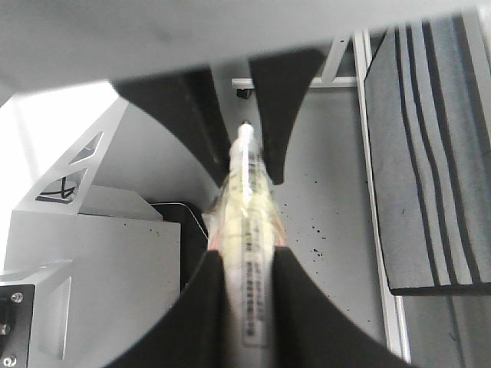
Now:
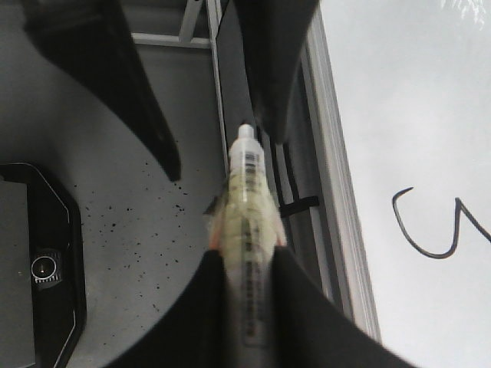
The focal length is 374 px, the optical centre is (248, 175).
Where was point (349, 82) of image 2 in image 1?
out of view
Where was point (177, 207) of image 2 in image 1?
[315, 251]
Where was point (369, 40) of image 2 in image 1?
out of view
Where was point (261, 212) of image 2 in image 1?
moved
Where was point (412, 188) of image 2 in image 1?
out of view
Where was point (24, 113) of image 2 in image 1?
[181, 156]
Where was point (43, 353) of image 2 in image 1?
out of view
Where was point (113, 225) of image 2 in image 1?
hidden
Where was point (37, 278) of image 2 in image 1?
hidden
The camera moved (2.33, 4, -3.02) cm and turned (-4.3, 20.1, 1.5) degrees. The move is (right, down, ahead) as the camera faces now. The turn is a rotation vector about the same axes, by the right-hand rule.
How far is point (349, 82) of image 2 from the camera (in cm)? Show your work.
Match in image 1: out of view, so can't triangulate
Depth by eye ≈ 32.5 cm
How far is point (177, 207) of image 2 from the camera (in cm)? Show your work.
Match in image 1: (315, 251)
Lens distortion: small
Corrected for the turn = (315, 251) rotated by (4.3, -20.1, -1.5) degrees = (184, 222)
Shift in y = 222 - 207 = 15 px
Pixels from centre = 222 - 175 = 47 px
Depth = (focal length * move down - pixels from centre * move ahead) / shift = (374 * 4 - 47 * (-3.02)) / 15 = (1496 - (-141.94)) / 15 = 1637.94 / 15 = 109.2 cm
